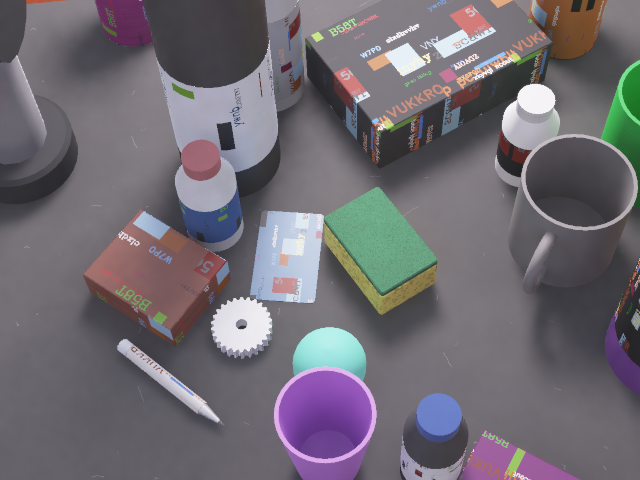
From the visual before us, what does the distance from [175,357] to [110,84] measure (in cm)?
28.9

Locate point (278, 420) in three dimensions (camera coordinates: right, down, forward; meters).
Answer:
(-0.029, 0.124, 0.770)

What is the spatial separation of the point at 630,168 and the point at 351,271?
236 millimetres

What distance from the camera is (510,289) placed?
0.921 meters

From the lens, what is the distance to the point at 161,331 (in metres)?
0.893

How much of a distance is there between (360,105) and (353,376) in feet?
0.880

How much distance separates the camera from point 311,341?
33.26 inches

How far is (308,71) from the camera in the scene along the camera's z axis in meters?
1.028

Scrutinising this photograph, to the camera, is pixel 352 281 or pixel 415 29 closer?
pixel 352 281

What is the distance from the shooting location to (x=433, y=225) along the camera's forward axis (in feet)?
3.130

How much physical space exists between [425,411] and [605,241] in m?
0.221

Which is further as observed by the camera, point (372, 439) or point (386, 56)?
point (386, 56)

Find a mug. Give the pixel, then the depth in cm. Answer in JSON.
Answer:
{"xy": [573, 197], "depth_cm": 95.7}

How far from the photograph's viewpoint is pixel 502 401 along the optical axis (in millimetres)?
872

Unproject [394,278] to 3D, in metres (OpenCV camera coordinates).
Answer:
(0.059, 0.030, 0.884)

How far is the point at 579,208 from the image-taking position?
3.129 feet

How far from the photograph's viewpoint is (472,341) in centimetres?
89.8

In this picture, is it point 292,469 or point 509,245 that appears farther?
point 509,245

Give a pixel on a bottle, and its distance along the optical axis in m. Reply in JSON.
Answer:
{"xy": [434, 440], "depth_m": 0.750}
